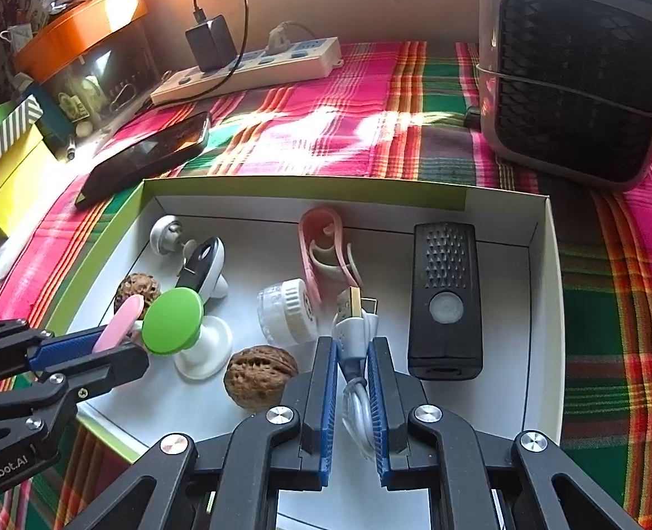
I need to know which of the point at (430, 199) and the point at (427, 465) is farther from the camera. Measured from the camera, the farther of the point at (430, 199) and the point at (427, 465) is the point at (430, 199).
How much distance separates the camera from the point at (97, 66)? The point at (97, 66) sits 0.395 m from the camera.
checking depth order, the point at (605, 372) or the point at (218, 150) nearer the camera? Checking the point at (605, 372) against the point at (218, 150), the one with less depth is the point at (605, 372).
Is the point at (562, 439) farther from the camera than the point at (173, 378)? No
